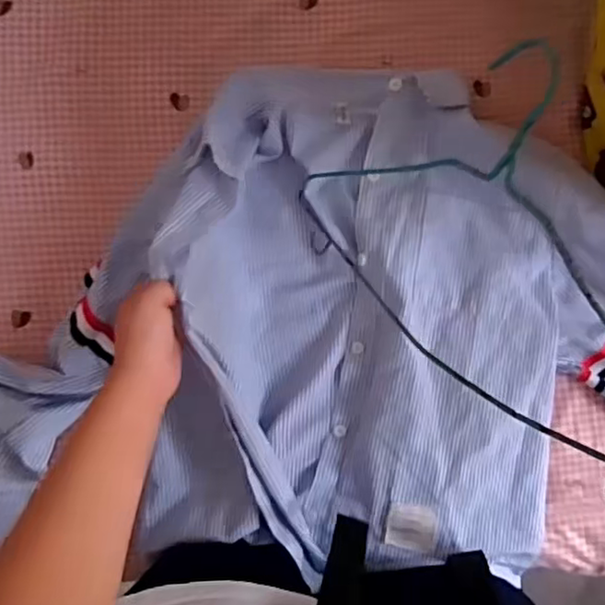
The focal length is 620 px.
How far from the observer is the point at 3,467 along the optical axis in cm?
65.3

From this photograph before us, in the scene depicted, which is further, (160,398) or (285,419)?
(285,419)

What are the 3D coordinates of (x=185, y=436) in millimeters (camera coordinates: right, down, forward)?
(-112, 134, 668)

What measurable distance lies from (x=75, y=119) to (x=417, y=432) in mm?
470

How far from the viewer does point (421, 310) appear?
61.1cm

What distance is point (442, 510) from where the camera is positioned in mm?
621

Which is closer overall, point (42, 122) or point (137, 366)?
point (137, 366)

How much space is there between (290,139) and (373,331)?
0.21m

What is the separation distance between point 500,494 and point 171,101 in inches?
20.53

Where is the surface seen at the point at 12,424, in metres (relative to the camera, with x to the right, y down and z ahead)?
(-0.264, 0.111, 0.640)

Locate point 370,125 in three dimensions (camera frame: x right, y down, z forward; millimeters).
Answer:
(73, -181, 616)

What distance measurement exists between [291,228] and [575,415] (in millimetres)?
357

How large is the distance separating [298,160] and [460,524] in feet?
1.30

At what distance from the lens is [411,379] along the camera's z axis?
608mm

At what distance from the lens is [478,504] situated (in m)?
0.62

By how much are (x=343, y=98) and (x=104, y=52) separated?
251mm

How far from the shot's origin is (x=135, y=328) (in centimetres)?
49.1

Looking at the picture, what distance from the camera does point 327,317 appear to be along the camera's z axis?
64.8cm

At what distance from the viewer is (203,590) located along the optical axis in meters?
0.51

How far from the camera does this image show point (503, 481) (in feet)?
2.04
